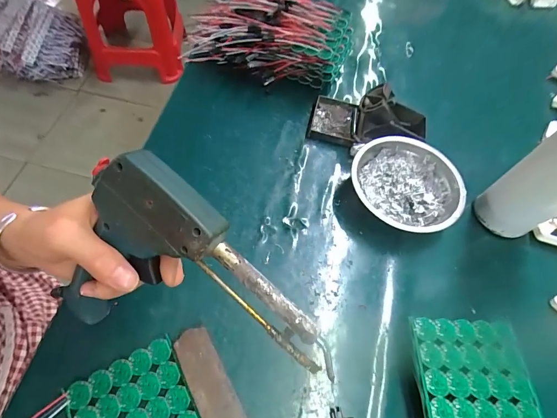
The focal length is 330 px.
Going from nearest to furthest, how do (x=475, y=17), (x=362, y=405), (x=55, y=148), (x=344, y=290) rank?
(x=362, y=405)
(x=344, y=290)
(x=475, y=17)
(x=55, y=148)

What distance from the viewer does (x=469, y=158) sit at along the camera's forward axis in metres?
0.464

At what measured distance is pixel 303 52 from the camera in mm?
446

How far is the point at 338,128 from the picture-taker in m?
0.459

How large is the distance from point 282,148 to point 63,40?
164.0 centimetres

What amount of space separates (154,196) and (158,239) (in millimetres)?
29

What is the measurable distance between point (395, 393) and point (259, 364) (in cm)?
13.4

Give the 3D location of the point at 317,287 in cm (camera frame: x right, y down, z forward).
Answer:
(4.0, 8.3, 35.5)

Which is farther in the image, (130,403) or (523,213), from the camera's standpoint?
(523,213)

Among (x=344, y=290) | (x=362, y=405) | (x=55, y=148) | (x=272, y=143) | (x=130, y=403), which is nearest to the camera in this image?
(x=130, y=403)

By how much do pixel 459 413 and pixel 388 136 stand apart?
0.293m

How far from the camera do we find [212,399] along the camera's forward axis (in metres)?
0.283

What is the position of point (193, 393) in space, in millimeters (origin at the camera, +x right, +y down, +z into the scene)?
(-75, 161, 283)

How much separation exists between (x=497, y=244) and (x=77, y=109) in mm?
1659

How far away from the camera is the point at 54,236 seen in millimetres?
202

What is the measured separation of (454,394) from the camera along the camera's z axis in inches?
11.60

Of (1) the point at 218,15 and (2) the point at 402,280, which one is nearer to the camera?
(2) the point at 402,280

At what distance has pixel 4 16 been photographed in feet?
4.553

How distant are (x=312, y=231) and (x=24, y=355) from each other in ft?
1.139

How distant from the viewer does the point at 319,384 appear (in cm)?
30.6

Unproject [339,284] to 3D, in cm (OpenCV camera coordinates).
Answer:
(6.5, 8.2, 36.3)

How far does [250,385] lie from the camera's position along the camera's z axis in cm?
30.6

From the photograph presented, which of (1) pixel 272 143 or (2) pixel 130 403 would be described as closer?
(2) pixel 130 403
